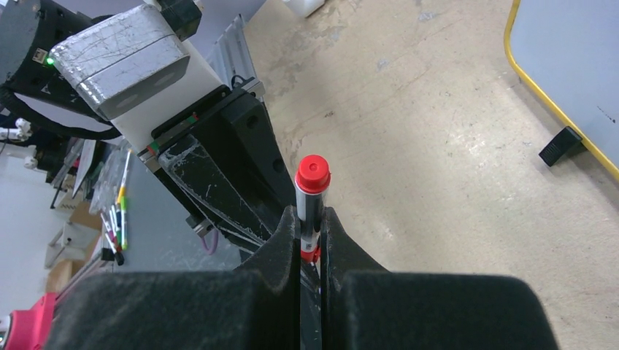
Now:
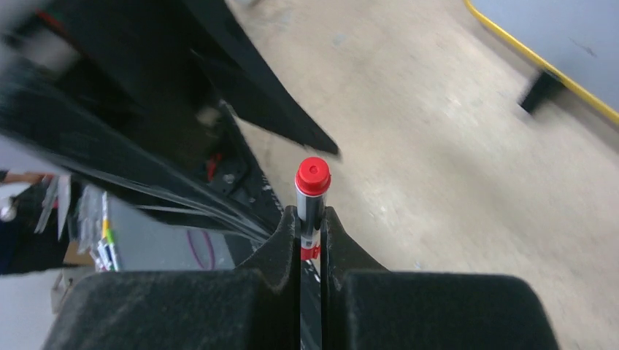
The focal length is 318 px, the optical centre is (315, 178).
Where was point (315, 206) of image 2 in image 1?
on the gripper
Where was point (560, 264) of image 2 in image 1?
[551, 309]
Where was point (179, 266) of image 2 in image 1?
[184, 244]
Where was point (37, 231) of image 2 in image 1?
[52, 186]
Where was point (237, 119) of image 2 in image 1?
[270, 118]
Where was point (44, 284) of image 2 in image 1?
[43, 239]
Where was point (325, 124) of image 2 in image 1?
[353, 138]
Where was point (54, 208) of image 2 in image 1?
[74, 166]
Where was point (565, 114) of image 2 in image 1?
[580, 173]
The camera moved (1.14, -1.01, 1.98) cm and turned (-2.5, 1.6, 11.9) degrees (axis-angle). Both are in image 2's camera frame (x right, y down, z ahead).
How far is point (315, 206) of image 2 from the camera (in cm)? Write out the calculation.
Same point in image 1: it moves with the camera, so can't triangulate
Depth ≈ 10.8 cm
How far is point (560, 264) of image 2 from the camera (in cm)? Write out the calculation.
Same point in image 1: (551, 309)
Lens distortion: small
With the camera's turn undone = (551, 309) rotated by (2.5, -1.6, -11.9) degrees = (554, 242)
Parallax in y = 242 - 264 = -22 px
Pixels from centre = 242 - 178 = 64 px
Depth = (focal length · move down - pixels from centre · move ahead) / parallax = (318 · (-1.01) - 64 · 1.98) / (-22) = (-321.18 - 126.72) / (-22) = -447.9 / (-22) = 20.4 cm
